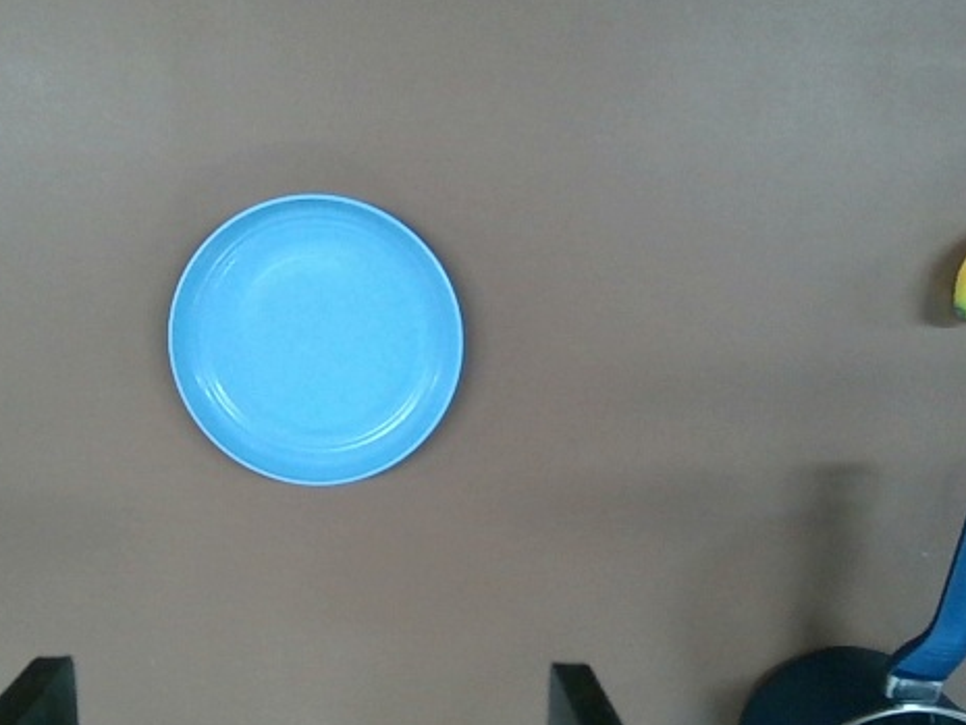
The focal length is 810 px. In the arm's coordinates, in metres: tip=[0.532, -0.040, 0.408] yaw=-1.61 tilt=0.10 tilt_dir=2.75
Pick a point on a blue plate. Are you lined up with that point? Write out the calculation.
Blue plate: pixel (314, 314)
Spot straight below the gripper: (371, 354)
Gap right in the image ≈ -0.039 m
Gap up in the image ≈ 0.027 m
Image right, in the arm's axes = (cos(yaw), sin(yaw)) = (cos(-1.61), sin(-1.61)) = (-0.039, -0.999)
Image up, in the arm's axes = (-sin(yaw), cos(yaw)) = (0.999, -0.039)
Move = gap right × image right + gap up × image up = -0.039 × (-0.039, -0.999) + 0.027 × (0.999, -0.039) = (0.028, 0.038) m
New position = tip + move = (0.532, -0.040) + (0.028, 0.038) = (0.560, -0.002) m
Length of the move = √(0.028² + 0.038²) = 0.047 m
Lined up (within 0.02 m)? 0.047 ≥ 0.02, so no
